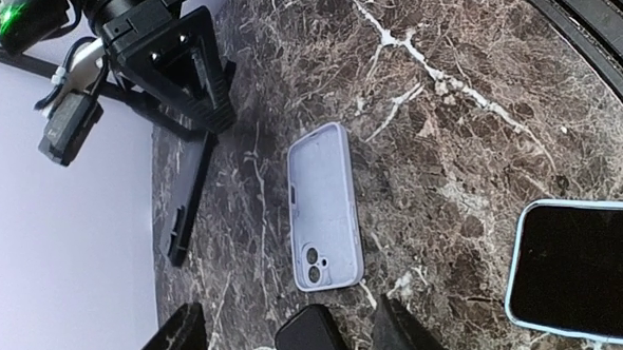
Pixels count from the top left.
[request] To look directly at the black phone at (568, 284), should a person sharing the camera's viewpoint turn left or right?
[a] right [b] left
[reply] a
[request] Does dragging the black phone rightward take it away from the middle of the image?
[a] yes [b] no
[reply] a
